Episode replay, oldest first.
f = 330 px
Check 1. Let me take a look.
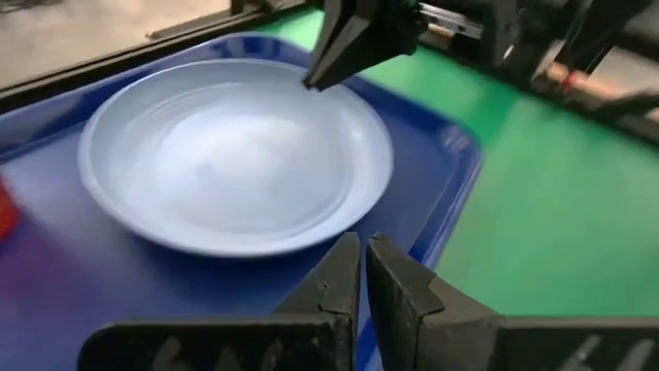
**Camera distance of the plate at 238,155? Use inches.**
12.3 in

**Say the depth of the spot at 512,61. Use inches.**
19.9 in

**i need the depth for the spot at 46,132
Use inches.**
11.4 in

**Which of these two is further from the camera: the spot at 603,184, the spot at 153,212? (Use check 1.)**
the spot at 603,184

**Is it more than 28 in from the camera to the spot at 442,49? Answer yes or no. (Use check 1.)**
no

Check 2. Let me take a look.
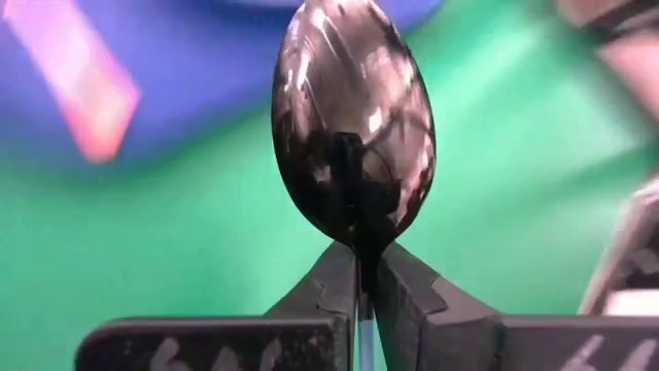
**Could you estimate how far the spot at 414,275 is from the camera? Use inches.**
2.9 in

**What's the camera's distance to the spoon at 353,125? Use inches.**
3.2 in

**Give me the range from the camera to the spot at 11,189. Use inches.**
7.0 in

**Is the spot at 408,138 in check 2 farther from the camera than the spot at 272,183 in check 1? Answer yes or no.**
no

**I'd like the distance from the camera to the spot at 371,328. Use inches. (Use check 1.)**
8.8 in

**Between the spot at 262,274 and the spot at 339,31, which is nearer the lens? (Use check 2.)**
the spot at 339,31

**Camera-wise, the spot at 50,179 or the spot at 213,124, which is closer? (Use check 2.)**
the spot at 50,179

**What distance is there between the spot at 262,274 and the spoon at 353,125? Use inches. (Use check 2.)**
6.4 in

